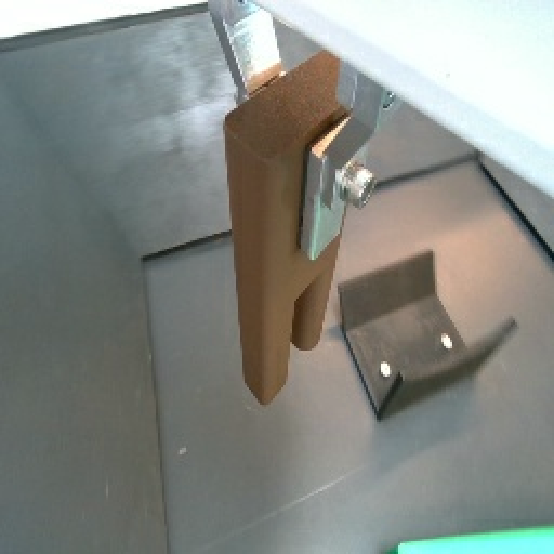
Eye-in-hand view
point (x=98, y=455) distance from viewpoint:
26.7 cm
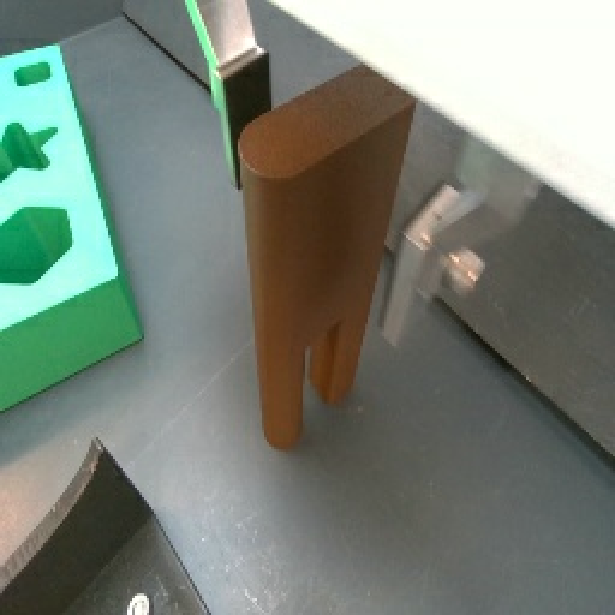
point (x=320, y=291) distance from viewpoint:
14.8 cm
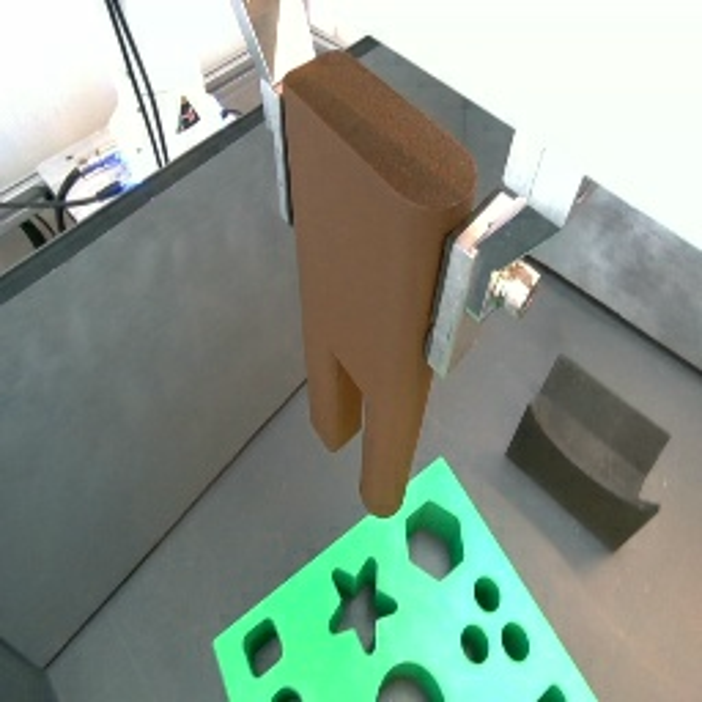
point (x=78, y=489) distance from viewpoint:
37.8 cm
